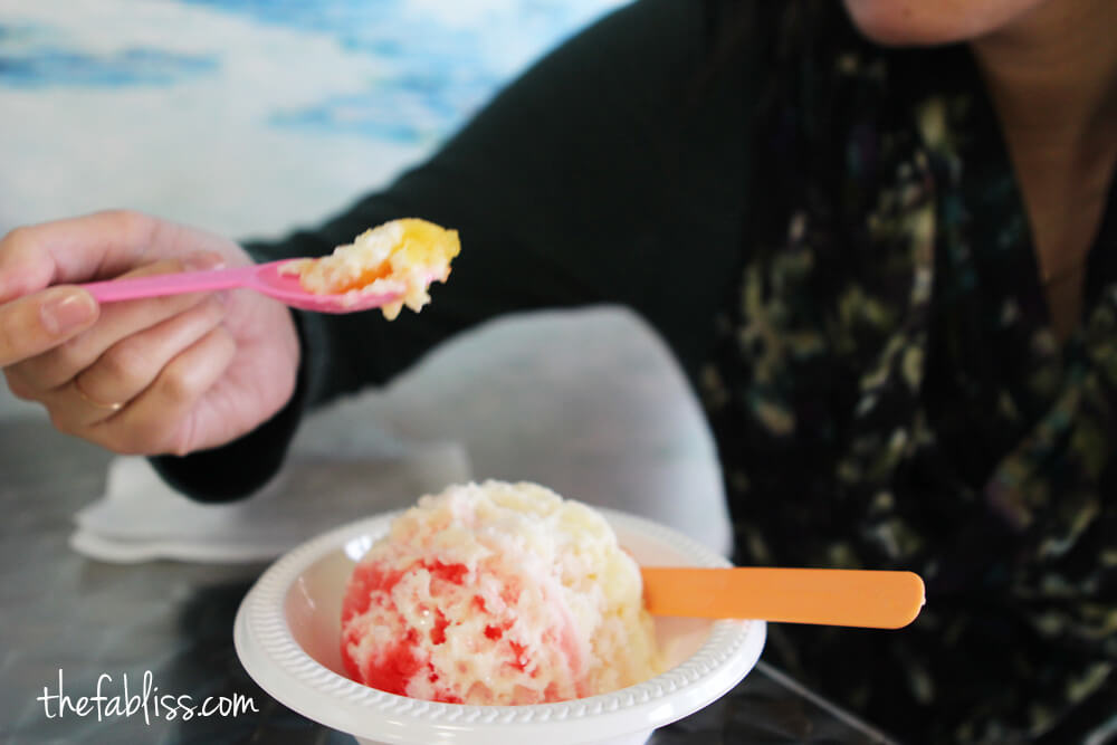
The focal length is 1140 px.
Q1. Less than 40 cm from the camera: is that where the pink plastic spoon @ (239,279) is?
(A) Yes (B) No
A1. (A) Yes

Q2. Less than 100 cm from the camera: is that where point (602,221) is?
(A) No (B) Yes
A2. (B) Yes

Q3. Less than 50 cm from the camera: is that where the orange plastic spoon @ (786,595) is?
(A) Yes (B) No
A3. (A) Yes

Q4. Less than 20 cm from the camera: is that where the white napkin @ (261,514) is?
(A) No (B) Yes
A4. (A) No

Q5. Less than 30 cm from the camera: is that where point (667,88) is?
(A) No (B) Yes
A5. (A) No

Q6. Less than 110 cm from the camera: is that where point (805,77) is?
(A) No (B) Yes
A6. (B) Yes

